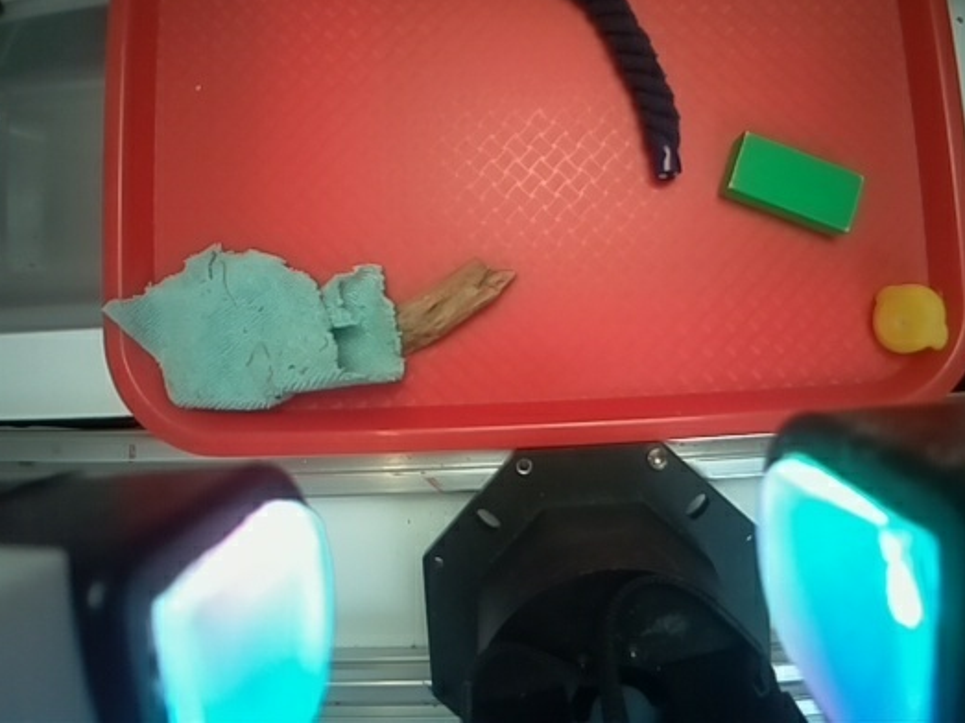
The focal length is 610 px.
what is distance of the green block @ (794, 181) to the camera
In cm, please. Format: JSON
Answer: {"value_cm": 30}
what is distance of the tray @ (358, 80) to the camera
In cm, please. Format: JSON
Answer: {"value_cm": 31}
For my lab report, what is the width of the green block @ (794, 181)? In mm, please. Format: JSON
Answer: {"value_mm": 35}
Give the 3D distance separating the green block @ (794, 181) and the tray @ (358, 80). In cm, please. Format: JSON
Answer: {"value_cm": 23}
